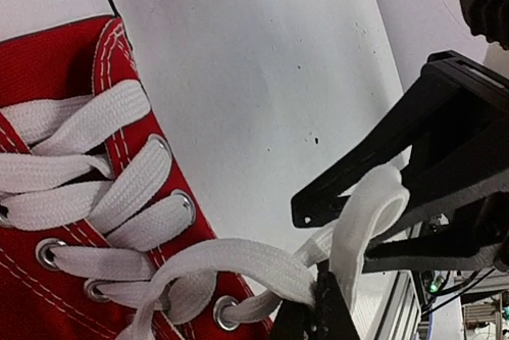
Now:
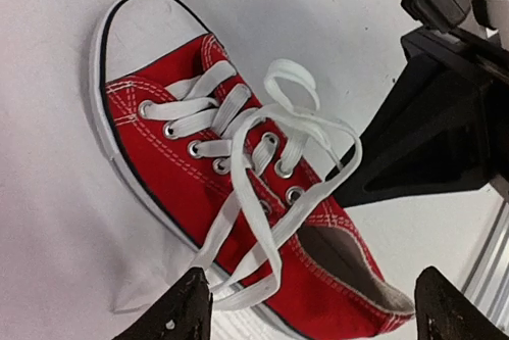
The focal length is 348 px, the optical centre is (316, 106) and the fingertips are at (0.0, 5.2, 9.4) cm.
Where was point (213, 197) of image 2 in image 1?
[82, 337]
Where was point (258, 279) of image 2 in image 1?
out of view
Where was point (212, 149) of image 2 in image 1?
[88, 264]
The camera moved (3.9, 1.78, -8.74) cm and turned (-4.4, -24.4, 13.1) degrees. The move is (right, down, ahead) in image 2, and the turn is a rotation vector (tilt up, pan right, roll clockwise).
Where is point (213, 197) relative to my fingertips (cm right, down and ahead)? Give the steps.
Same point in image 1: (82, 337)
Lens distortion: too large to triangulate
Estimated depth ≈ 17.4 cm
Right of the camera ≈ -5.4 cm
Down from the camera ≈ 4.8 cm
Offset = (right, down, depth) - fingertips = (-5.4, 4.8, 17.4) - (0.0, 5.2, 9.4) = (-5.4, -0.4, 8.0) cm
If I closed now, would that point be between the fingertips? no
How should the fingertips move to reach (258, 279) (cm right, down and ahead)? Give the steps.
Same point in image 1: out of view, so can't triangulate
Estimated depth ≈ 15.8 cm
Right of the camera ≈ -2.9 cm
Down from the camera ≈ 8.6 cm
Offset = (right, down, depth) - fingertips = (-2.9, 8.6, 15.8) - (0.0, 5.2, 9.4) = (-2.9, 3.4, 6.4) cm
If I closed now, would that point be between the fingertips? no
